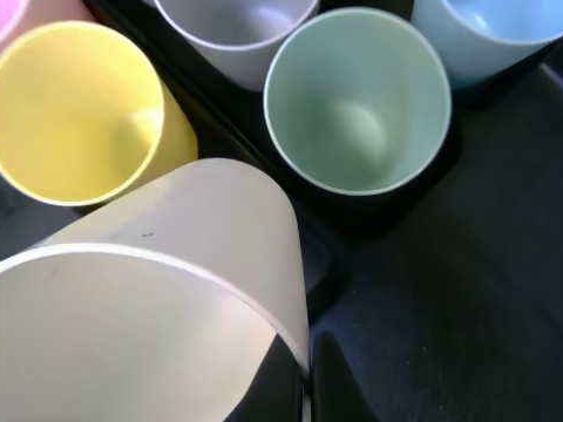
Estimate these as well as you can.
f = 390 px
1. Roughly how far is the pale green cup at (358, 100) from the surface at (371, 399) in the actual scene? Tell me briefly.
Estimated: 0.186 metres.
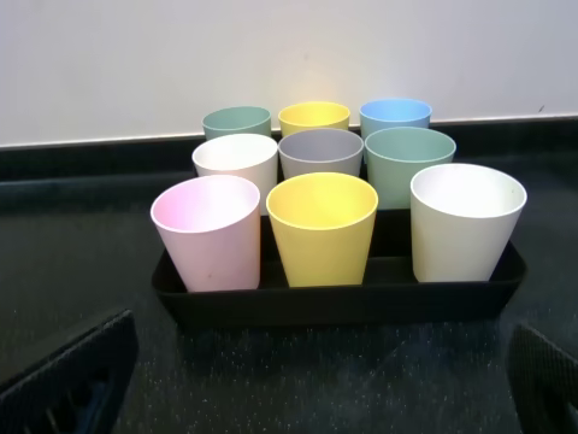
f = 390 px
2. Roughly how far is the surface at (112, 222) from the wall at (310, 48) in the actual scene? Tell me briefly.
Estimated: 0.300 metres.
